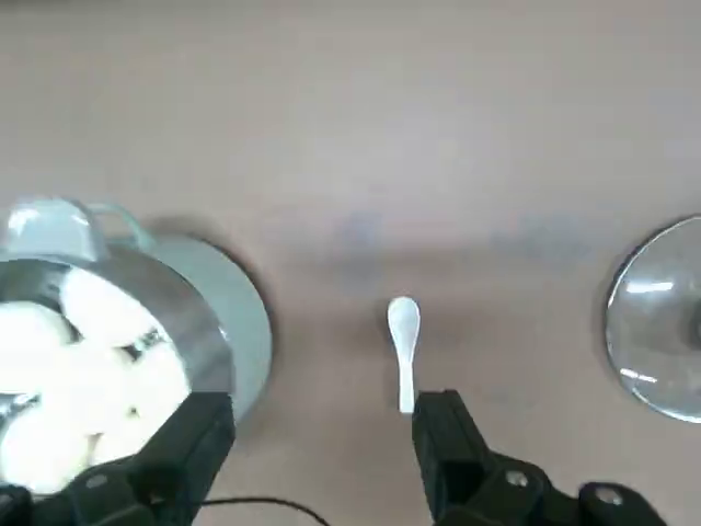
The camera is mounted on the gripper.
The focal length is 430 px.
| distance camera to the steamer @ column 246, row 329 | 424 mm. |
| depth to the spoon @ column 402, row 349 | 490 mm. |
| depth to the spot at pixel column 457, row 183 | 470 mm. |
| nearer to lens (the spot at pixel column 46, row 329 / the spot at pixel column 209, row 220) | The spot at pixel column 46, row 329. |
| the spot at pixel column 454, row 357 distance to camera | 497 mm. |
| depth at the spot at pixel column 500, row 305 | 484 mm. |
